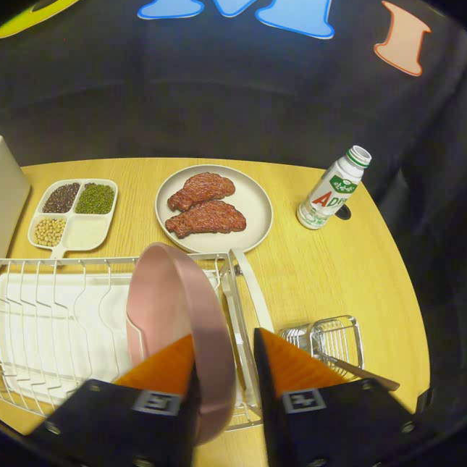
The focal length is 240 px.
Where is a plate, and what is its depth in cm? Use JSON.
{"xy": [249, 199], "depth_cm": 43.0}
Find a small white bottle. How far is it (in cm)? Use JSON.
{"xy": [339, 181], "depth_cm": 32.3}
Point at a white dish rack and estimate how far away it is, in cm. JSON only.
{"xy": [46, 318], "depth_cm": 23.7}
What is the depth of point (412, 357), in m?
0.31
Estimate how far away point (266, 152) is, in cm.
51.3
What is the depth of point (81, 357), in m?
0.22
